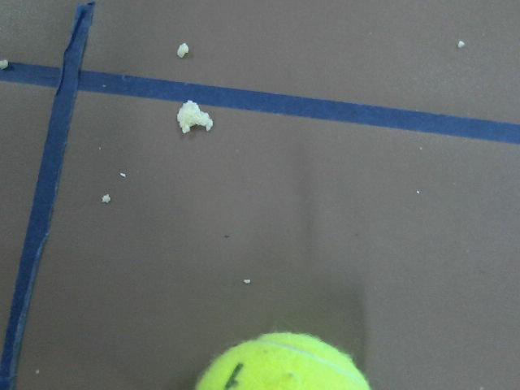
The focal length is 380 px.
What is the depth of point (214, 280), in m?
0.169
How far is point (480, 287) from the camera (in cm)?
17.1
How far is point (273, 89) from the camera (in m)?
0.181
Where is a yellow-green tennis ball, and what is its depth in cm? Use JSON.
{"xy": [275, 361], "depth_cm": 13.7}
